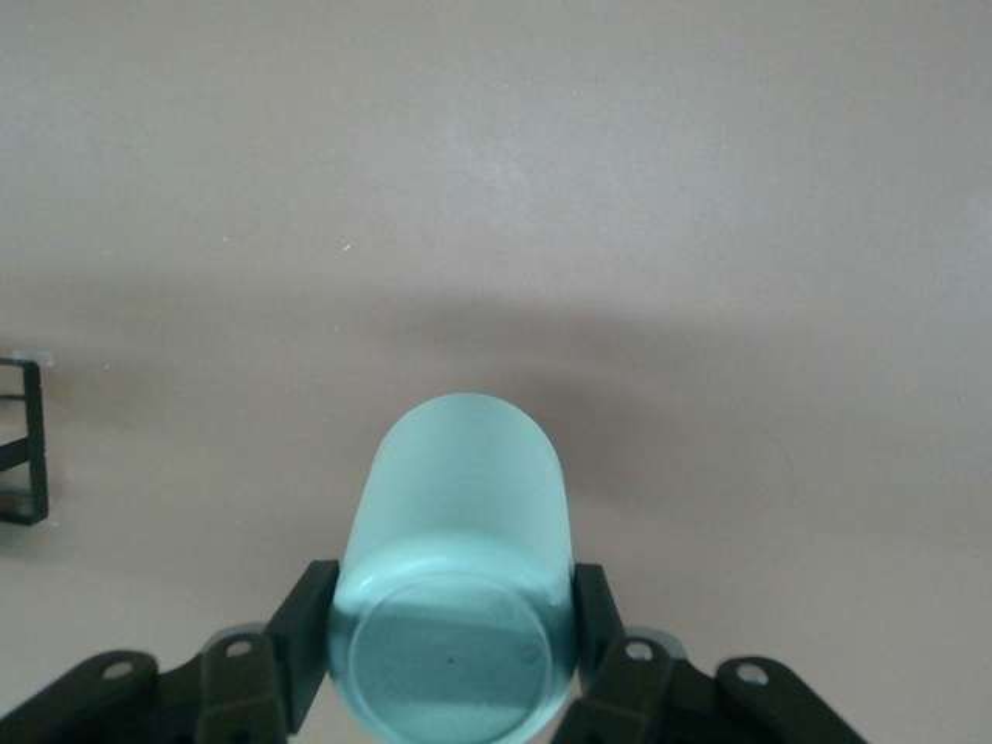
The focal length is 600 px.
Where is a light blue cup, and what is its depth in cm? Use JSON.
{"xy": [453, 639], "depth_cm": 12.9}
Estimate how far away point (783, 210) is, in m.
0.390
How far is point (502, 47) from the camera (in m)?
0.381
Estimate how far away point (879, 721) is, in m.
0.467
